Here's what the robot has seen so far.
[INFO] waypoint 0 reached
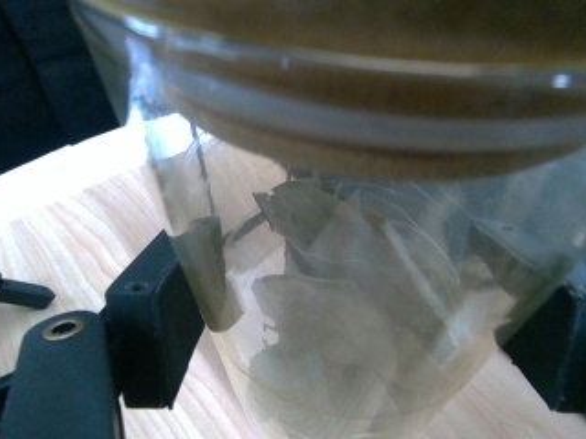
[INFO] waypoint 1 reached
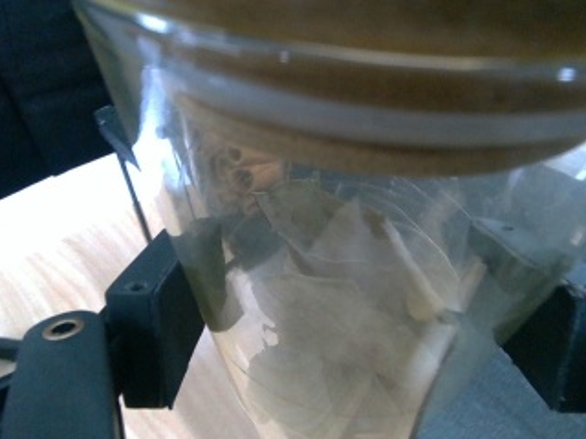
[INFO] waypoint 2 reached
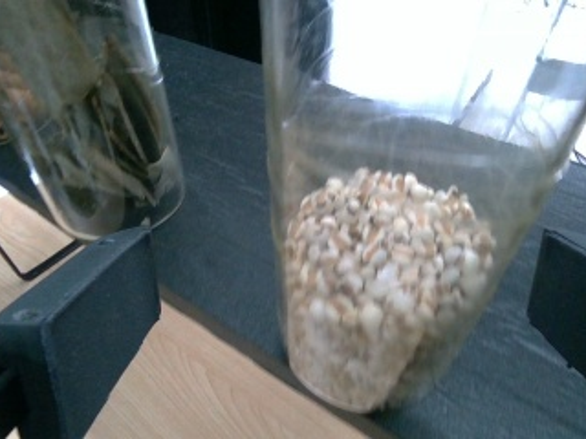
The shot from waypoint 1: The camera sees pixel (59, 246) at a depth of 48.0 cm.
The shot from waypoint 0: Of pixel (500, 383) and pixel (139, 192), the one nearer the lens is pixel (500, 383).
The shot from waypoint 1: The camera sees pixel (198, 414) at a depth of 35.1 cm.
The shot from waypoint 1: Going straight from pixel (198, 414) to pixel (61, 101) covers 103.6 cm.
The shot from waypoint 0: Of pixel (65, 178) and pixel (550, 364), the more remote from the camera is pixel (65, 178).
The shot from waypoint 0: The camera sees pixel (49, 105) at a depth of 107.4 cm.
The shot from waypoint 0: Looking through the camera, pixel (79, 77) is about 107.5 cm away.
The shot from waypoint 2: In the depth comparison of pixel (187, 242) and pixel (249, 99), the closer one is pixel (187, 242).
